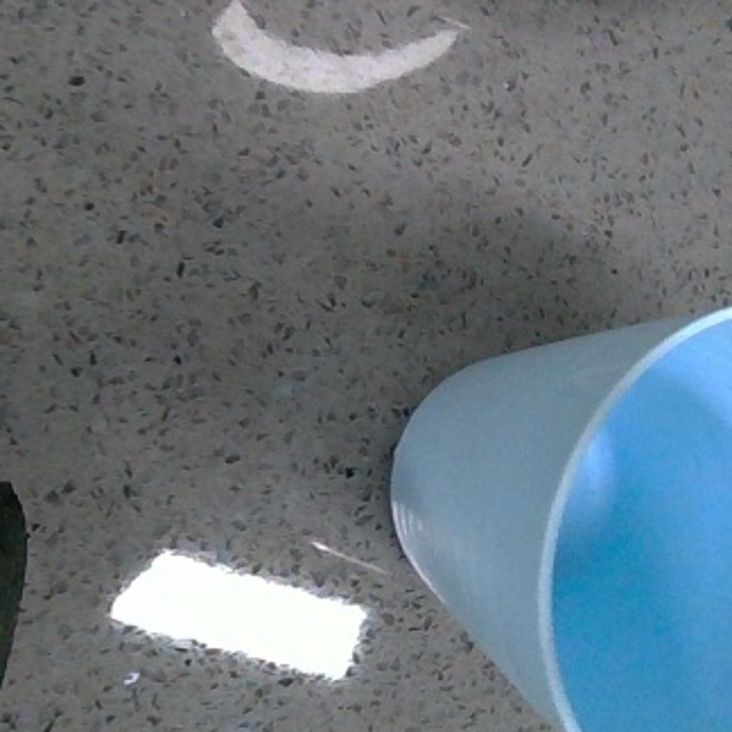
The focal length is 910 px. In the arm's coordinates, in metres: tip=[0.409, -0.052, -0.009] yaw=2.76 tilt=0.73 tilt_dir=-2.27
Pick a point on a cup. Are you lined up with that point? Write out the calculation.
Cup: at (595, 486)
Spot straight below the gripper: (230, 529)
Offset right in the picture ~ 0.082 m
Offset up in the picture ~ 0.010 m
Picture right, in the arm's axes = (cos(yaw), sin(yaw)) = (cos(2.76), sin(2.76)) = (-0.928, 0.372)
Picture up, in the arm's axes = (-sin(yaw), cos(yaw)) = (-0.372, -0.928)
Move = offset right * picture right + offset up * picture up = 0.082 * (-0.928, 0.372) + 0.010 * (-0.372, -0.928) = (-0.080, 0.021) m
Target = tip + move = (0.409, -0.052) + (-0.080, 0.021) = (0.329, -0.031) m
Distance to move = sqrt((-0.080)**2 + 0.021**2) = 0.083 m
Lined up (within 0.02 m)? 0.083 >= 0.02, so no
